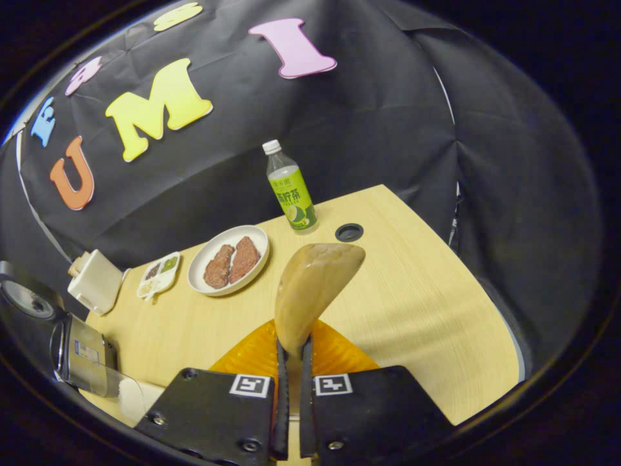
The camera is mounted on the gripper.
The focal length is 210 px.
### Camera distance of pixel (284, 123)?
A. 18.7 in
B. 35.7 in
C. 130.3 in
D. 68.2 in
A

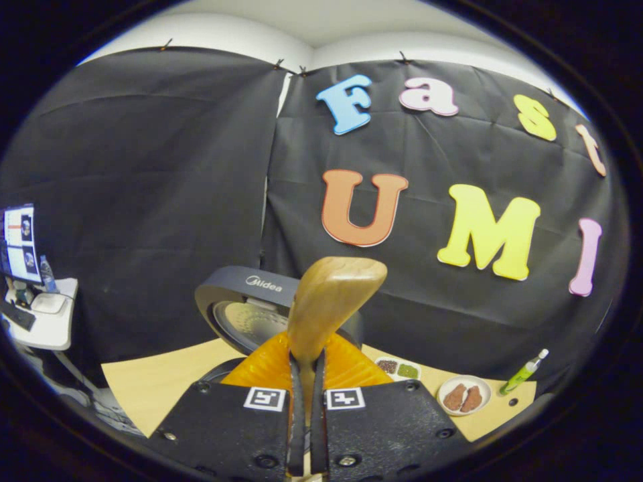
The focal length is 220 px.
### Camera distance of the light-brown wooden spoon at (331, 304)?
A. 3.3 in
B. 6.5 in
A

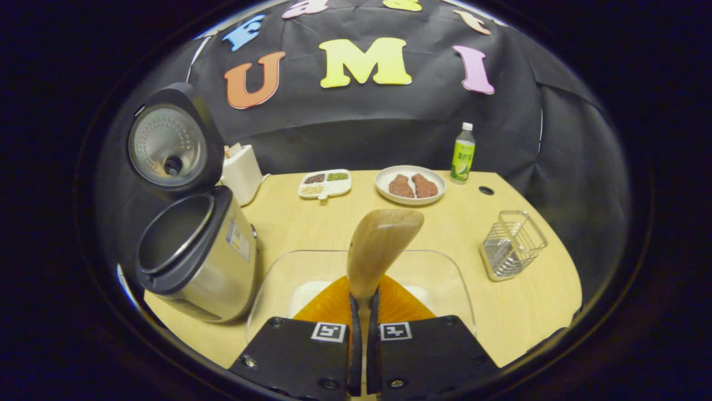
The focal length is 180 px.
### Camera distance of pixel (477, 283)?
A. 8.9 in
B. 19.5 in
A

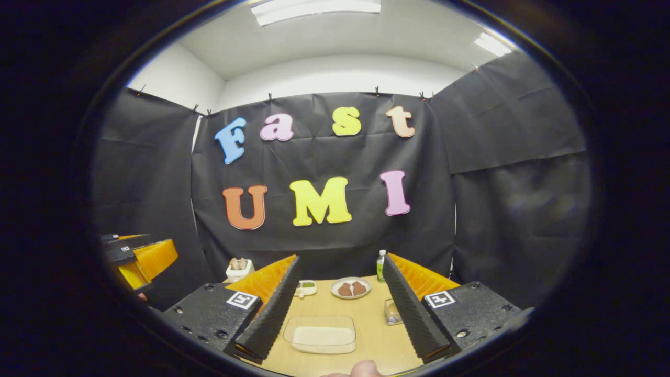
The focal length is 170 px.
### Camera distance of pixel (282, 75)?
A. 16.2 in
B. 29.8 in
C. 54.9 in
C

